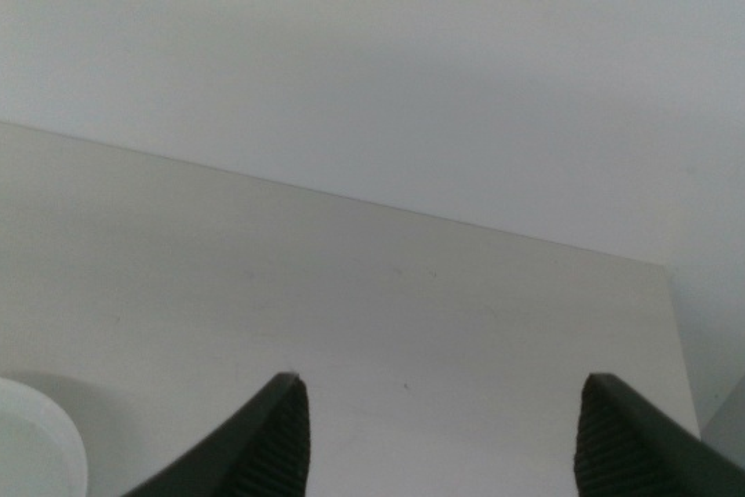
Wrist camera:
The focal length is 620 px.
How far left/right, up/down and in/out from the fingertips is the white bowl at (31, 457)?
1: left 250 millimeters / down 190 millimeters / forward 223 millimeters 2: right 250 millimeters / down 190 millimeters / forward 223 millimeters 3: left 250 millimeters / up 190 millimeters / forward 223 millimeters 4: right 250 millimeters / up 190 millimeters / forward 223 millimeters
1
